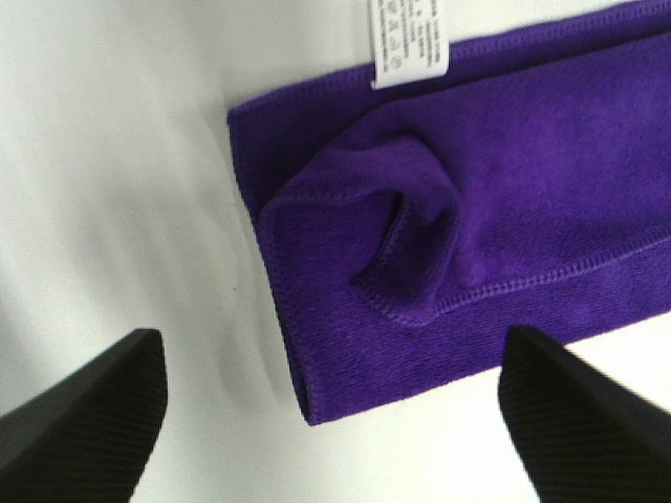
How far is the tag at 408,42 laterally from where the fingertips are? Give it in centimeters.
Roughly 2.8 centimeters right.
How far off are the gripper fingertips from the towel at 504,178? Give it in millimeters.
Approximately 107 millimeters.
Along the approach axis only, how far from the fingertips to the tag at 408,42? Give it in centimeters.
9.6 centimeters in the pointing direction.
